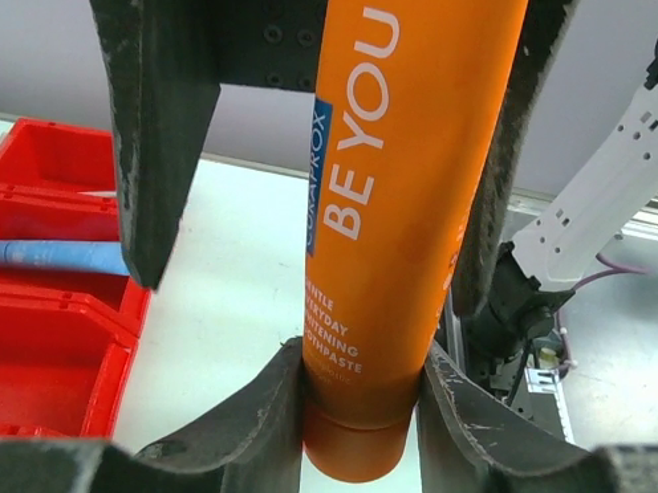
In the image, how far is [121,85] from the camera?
112 millimetres

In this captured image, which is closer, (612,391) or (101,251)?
(101,251)

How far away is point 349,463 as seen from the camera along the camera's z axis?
0.13 m

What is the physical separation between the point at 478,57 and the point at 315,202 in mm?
39

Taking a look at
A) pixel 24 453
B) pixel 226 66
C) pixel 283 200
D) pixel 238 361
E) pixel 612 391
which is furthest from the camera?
pixel 283 200

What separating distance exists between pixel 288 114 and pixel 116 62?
2.187 feet

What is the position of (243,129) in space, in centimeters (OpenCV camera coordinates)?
(-12.4, -17.1, 78.4)

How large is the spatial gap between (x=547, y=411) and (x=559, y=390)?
0.04m

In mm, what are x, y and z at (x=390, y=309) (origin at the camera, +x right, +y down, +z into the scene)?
(12, 12, 101)

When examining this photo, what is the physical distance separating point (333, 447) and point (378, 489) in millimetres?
392

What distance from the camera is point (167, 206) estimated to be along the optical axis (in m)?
0.12

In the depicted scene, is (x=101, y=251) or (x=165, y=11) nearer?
(x=165, y=11)

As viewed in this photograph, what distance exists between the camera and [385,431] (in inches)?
4.81

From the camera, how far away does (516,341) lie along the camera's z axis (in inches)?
21.49

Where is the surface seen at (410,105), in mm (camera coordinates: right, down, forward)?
(13, -22, 81)

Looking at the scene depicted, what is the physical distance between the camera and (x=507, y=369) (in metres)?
0.57

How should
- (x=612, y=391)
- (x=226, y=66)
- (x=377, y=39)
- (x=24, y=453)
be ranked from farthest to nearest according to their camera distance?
(x=612, y=391), (x=226, y=66), (x=377, y=39), (x=24, y=453)

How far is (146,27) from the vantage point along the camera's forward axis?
0.364ft

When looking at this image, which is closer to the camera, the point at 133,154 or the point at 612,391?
the point at 133,154

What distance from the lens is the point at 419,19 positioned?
0.245ft

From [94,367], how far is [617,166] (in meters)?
0.50

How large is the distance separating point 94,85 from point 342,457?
2.490 feet

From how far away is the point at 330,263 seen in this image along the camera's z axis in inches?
3.98
